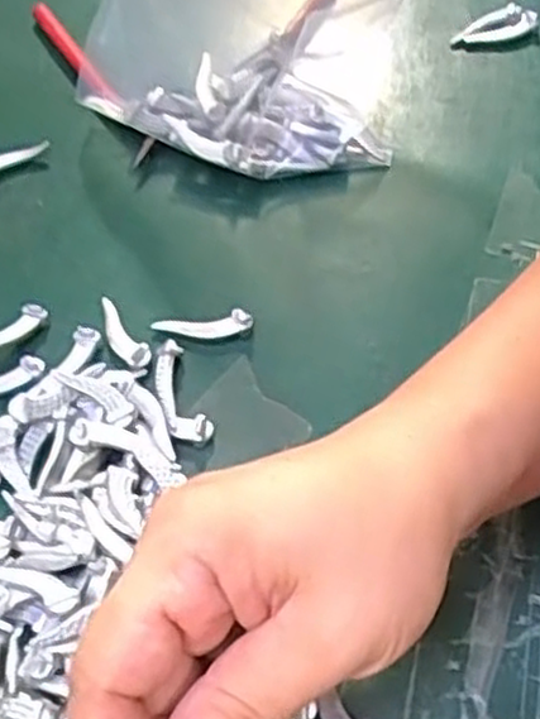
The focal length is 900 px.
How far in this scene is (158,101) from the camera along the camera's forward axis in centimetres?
41.4

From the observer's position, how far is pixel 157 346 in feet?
1.16

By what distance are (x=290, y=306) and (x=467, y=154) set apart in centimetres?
11.4

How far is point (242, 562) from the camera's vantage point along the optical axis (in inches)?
7.93

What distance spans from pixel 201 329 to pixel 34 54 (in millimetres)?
201

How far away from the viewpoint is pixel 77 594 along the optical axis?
0.928 feet

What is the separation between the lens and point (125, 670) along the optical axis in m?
0.20

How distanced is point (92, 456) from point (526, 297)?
15.7cm

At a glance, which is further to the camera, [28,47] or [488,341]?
[28,47]

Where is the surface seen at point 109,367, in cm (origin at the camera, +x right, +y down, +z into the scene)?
(-6.1, 0.3, 35.1)

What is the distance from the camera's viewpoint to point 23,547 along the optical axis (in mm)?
307

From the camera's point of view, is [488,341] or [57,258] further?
[57,258]

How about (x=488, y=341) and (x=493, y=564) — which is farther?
(x=493, y=564)

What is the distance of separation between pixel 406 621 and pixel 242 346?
0.537 feet

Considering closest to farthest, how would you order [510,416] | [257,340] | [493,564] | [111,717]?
[111,717] → [510,416] → [493,564] → [257,340]

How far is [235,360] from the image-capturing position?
0.35 m

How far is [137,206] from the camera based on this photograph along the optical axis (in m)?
0.40

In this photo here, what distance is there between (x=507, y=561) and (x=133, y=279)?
0.620 ft

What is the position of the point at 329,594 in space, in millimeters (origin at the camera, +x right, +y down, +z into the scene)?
(13, 53, 201)

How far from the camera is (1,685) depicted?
0.913 ft

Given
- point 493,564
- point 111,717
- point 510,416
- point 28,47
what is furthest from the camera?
point 28,47

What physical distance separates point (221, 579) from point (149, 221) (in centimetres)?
22.8

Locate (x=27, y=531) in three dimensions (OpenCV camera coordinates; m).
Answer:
(-0.082, 0.059, 0.310)
